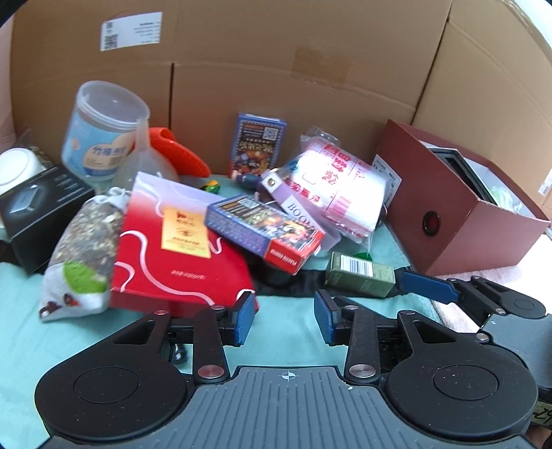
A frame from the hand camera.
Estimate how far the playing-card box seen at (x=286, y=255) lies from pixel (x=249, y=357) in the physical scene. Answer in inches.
3.1in
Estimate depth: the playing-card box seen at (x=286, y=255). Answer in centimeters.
19.0cm
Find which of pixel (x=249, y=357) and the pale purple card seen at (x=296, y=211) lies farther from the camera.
the pale purple card seen at (x=296, y=211)
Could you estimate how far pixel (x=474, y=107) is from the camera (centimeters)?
31.0cm
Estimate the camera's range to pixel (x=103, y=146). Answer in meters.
0.200m
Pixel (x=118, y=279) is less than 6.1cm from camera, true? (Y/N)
N
